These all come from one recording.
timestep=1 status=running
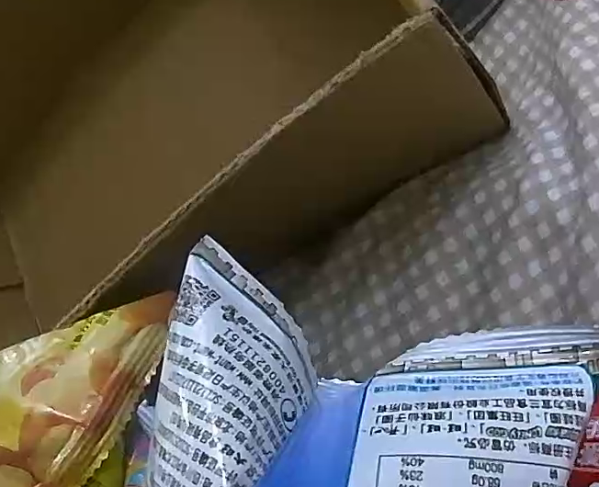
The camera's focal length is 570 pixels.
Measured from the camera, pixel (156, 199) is 267 mm away.
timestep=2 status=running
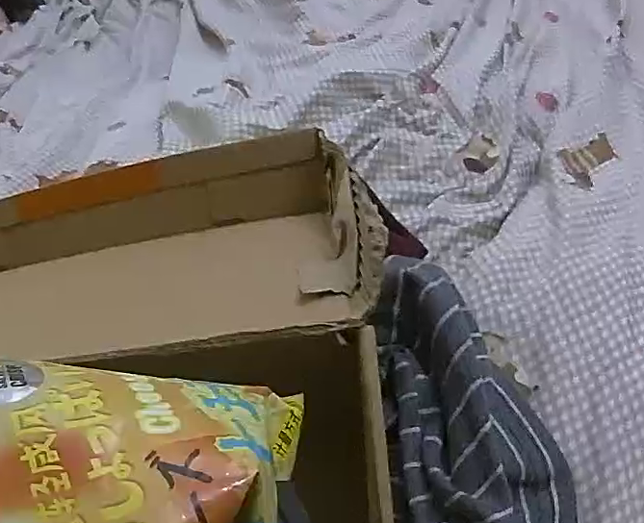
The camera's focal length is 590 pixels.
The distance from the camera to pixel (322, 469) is 256 mm.
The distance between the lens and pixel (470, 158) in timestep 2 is 461 mm.
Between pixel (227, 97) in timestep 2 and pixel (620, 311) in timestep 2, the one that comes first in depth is pixel (620, 311) in timestep 2.
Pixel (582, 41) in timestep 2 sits 547 mm from the camera.
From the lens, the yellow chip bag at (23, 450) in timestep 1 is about 119 mm away.
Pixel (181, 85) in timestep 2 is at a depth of 629 mm.
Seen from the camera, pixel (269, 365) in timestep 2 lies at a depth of 199 mm.
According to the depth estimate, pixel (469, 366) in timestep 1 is 101 mm from the camera.
